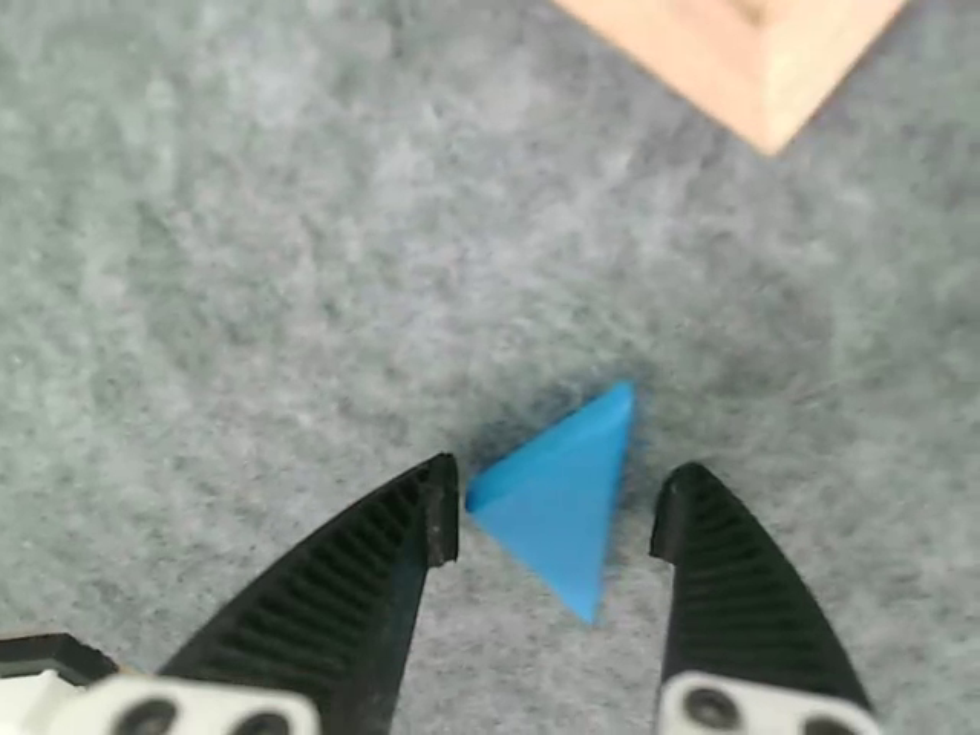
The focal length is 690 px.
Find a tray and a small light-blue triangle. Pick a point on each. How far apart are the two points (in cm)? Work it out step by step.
Tray: pixel (735, 46), depth ≈ 8.3 cm
Small light-blue triangle: pixel (555, 513), depth ≈ 12.2 cm
Gap across the image ≈ 6.6 cm
Depth gap = 12.2 - 8.3 = 3.9 cm
Straight-line distance = √(gap across the image² + depth gap²) = √(6.6² + 3.9²) = 7.7 cm
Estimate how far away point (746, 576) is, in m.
0.096
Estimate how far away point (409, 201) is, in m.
0.103
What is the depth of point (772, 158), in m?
0.096
